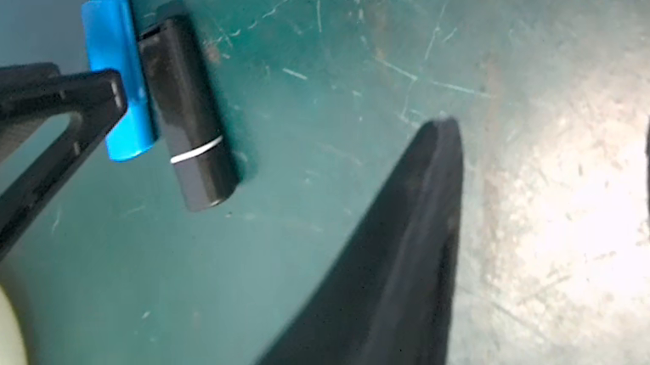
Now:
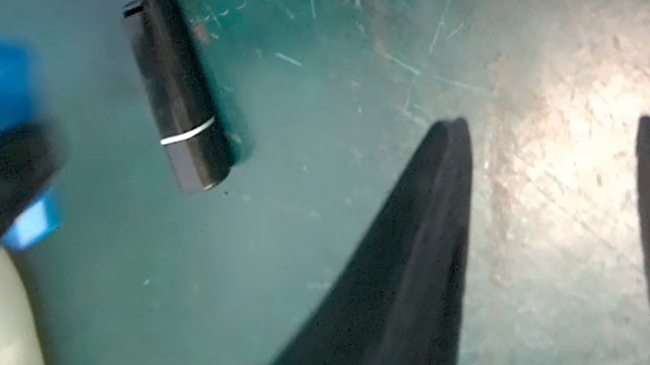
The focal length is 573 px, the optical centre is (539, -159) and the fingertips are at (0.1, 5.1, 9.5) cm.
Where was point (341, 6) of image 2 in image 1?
[346, 19]
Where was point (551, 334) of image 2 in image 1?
[539, 332]
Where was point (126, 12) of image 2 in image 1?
[142, 36]
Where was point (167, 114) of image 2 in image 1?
[179, 131]
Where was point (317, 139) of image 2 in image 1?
[320, 151]
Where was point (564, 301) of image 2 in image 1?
[550, 297]
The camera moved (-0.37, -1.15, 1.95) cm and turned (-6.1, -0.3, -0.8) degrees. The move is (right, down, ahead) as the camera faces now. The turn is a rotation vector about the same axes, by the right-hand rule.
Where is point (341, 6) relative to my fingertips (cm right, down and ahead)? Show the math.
Same point in image 1: (346, 19)
Lens distortion: small
Corrected for the turn = (346, 19) rotated by (6.1, 0.3, 0.8) degrees = (352, -49)
Shift in y = -49 - 6 = -55 px
Pixels from centre = -49 - (-159) = 110 px
Depth = (focal length × move down - pixels from centre × move ahead) / shift = (573 × (-1.15) - 110 × 1.95) / (-55) = (-658.95 - 214.5) / (-55) = -873.45 / (-55) = 15.9 cm
Right of the camera ≈ -5.5 cm
Down from the camera ≈ 4.3 cm
From the fingertips = (right, down, depth) - fingertips = (-5.5, 4.3, 15.9) - (0.1, 5.1, 9.5) = (-5.6, -0.8, 6.4) cm
Between the fingers? no
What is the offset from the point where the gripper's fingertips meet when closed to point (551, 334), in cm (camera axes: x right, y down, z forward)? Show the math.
Same point in image 1: (539, 332)
Lens distortion: small
Corrected for the turn = (539, 332) rotated by (6.1, 0.3, 0.8) degrees = (536, 235)
Shift in y = 235 - 334 = -99 px
Pixels from centre = 235 - (-159) = 394 px
Depth = (focal length × move down - pixels from centre × move ahead) / shift = (573 × (-1.15) - 394 × 1.95) / (-99) = (-658.95 - 768.3) / (-99) = -1427.25 / (-99) = 14.4 cm
Right of the camera ≈ 0.3 cm
Down from the camera ≈ 11.6 cm
From the fingertips = (right, down, depth) - fingertips = (0.3, 11.6, 14.4) - (0.1, 5.1, 9.5) = (0.2, 6.5, 4.9) cm
Between the fingers? no
